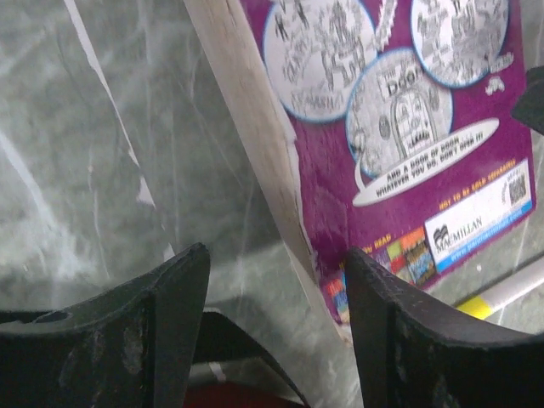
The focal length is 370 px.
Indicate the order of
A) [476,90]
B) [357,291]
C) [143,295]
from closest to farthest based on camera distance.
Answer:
[143,295]
[357,291]
[476,90]

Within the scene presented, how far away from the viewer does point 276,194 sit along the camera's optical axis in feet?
0.46

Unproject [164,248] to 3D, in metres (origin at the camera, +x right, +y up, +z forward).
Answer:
(-0.041, -0.017, 0.142)

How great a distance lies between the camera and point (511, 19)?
0.467ft

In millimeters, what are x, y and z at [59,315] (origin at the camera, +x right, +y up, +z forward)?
(-45, -24, 80)

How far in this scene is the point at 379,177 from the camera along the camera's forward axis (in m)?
0.14

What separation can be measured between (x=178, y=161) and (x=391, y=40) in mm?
87

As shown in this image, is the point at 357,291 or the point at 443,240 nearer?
the point at 357,291

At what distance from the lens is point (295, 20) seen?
112mm

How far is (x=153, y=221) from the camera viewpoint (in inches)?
5.42

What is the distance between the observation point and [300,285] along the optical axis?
0.17 meters

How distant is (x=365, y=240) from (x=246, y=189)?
5.1 centimetres

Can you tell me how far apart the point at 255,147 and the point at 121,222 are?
0.06 metres

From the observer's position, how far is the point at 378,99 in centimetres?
12.9

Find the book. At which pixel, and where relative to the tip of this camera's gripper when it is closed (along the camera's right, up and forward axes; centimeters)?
[406, 110], offset (4.9, 5.3, -1.5)

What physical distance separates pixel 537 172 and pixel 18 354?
9.63 inches

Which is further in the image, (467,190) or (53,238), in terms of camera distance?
(467,190)

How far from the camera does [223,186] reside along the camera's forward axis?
14.3 centimetres
